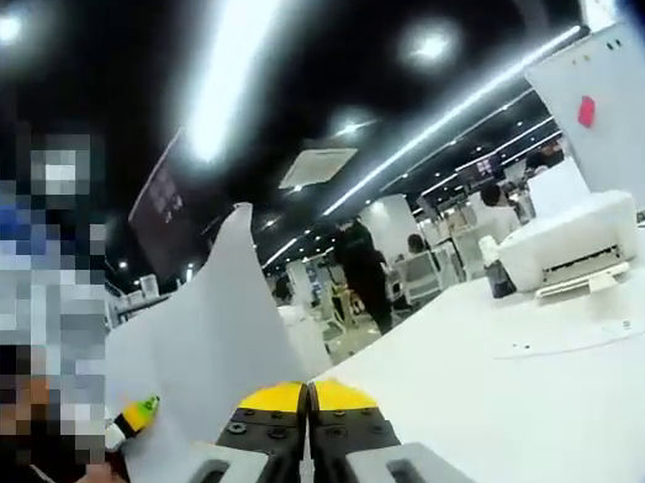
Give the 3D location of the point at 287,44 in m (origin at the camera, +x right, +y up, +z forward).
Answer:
(-0.261, 1.716, 1.752)

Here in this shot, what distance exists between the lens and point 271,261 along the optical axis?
4991 mm

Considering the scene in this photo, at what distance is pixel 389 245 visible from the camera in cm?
523.6

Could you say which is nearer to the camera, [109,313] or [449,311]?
[449,311]

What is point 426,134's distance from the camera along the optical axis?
373.6 centimetres

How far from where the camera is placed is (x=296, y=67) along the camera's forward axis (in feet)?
6.695

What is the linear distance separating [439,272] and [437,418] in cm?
286.0

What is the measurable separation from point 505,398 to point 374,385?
0.286 metres

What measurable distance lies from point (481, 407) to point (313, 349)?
1864 mm

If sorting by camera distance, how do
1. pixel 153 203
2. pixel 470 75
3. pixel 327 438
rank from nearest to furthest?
pixel 327 438, pixel 153 203, pixel 470 75

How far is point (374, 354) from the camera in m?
0.647

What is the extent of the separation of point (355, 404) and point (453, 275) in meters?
3.628

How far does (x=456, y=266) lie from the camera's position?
326.4 cm

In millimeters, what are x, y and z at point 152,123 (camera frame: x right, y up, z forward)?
(-1551, 1153, 1860)

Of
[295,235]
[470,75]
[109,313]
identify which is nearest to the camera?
[470,75]

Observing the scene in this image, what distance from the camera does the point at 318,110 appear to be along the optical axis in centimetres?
276.7

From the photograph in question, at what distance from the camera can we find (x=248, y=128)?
2.626 metres

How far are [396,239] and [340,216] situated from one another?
1.260m

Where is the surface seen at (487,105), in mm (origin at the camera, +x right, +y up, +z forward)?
(3014, 2548, 3531)

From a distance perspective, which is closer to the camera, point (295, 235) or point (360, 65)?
point (360, 65)

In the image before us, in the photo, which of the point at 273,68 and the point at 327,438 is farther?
the point at 273,68

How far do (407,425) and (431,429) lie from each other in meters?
0.042

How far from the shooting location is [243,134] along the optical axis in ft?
8.795
